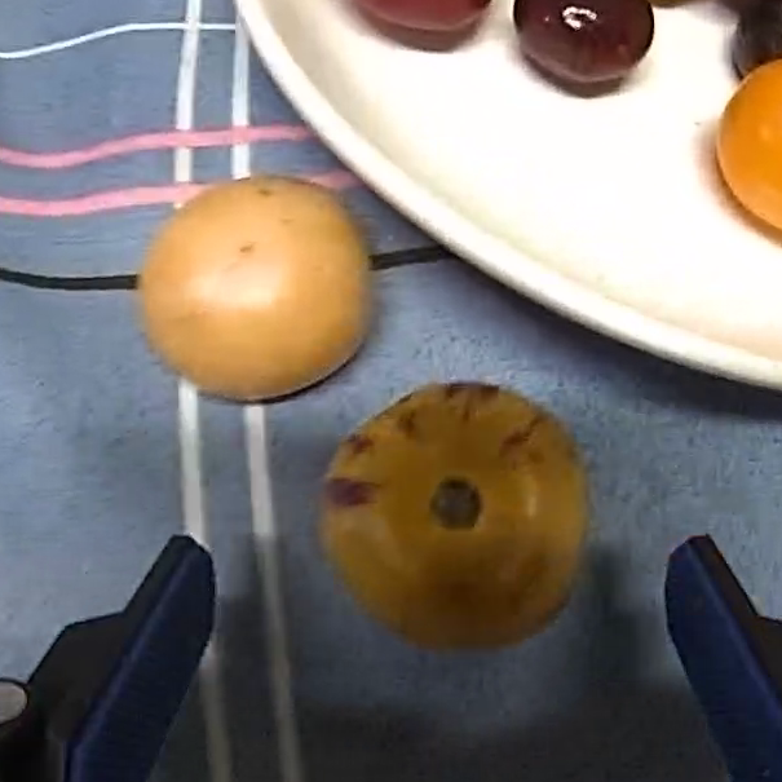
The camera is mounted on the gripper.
<question>Is the tan round fruit located at (253, 292) or the white plate the nearer one?
[A] the white plate [B] the tan round fruit</question>
<answer>[B]</answer>
<question>For my lab report, what is the width of the tan round fruit located at (253, 292)?
[A] 4.3cm [B] 7.3cm</question>
<answer>[A]</answer>
